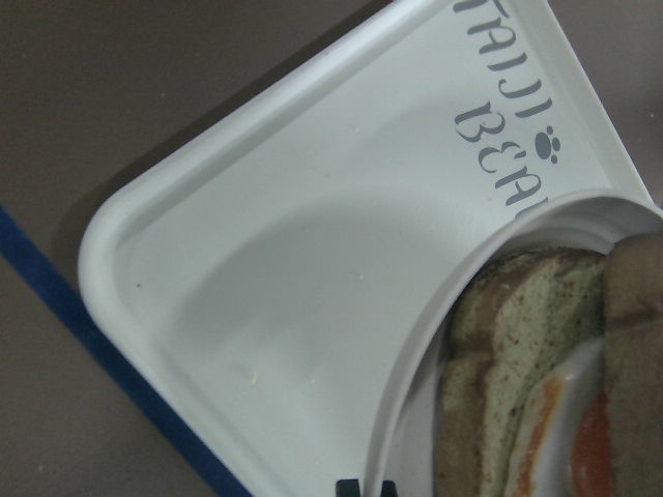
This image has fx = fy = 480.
<question>What's the camera's distance to the surface at (184, 24), in centimeters? Tell me briefly.</question>
<answer>The surface at (184, 24) sits 19.0 cm from the camera.</answer>
<question>How much distance separates the camera from the surface at (442, 22), in centimeters? Use a full sentence.</question>
<answer>The camera is separated from the surface at (442, 22) by 24.1 cm.</answer>
<question>Determine the distance from the surface at (539, 140) to the surface at (593, 189). Answer in centimeters. Use a full sentence.</question>
<answer>The surface at (539, 140) and the surface at (593, 189) are 6.6 cm apart.</answer>
<question>Who's farther from the camera here, the surface at (539, 140) or the surface at (196, 74)? Use a full sentence.</question>
<answer>In this photo, of the surface at (539, 140) and the surface at (196, 74), the more distant one is the surface at (539, 140).</answer>
